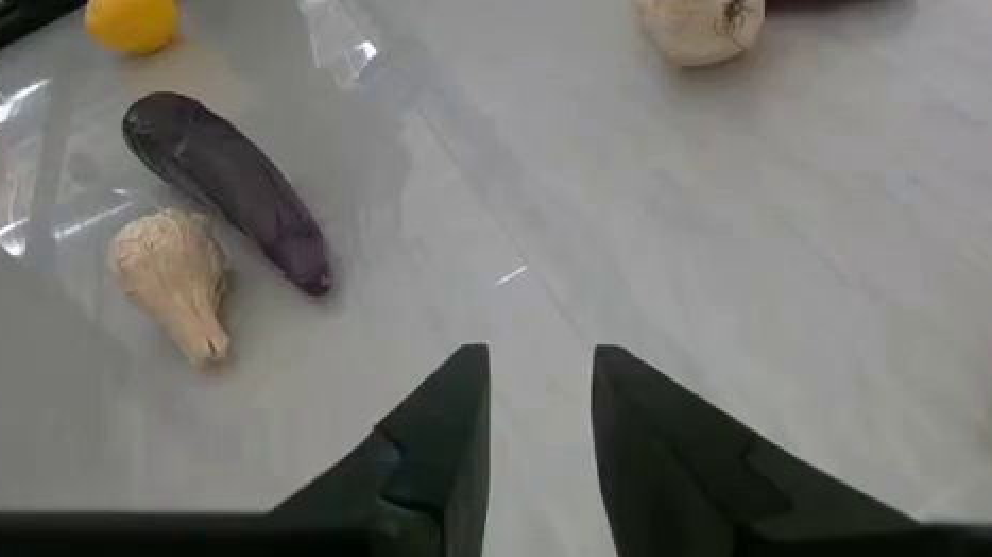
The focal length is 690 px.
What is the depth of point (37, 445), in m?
0.247
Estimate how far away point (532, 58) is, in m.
0.310
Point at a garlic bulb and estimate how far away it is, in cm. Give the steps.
Location: (164, 247)
Opposite edges: (140, 307), (225, 268)
Size in the image = sqrt((225 - 140)**2 + (307 - 268)**2) = 94 px
True size ~ 3.3 cm
Distance = focal length * true size / size in the image = 690 * 3.3 / 94 = 24.2 cm
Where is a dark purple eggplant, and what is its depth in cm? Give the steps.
Location: (183, 139)
Opposite edges: (219, 211), (264, 154)
Size in the image = sqrt((264 - 219)**2 + (211 - 154)**2) = 73 px
True size ~ 2.9 cm
Distance = focal length * true size / size in the image = 690 * 2.9 / 73 = 27.4 cm
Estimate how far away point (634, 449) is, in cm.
8.4
